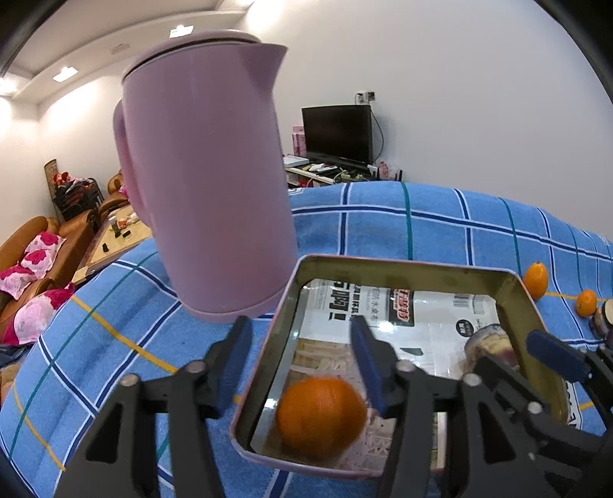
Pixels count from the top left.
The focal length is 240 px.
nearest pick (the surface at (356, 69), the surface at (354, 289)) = surface at (354, 289)
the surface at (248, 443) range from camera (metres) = 0.10
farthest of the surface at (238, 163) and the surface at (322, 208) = surface at (322, 208)
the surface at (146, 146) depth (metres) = 0.12
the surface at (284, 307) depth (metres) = 0.15
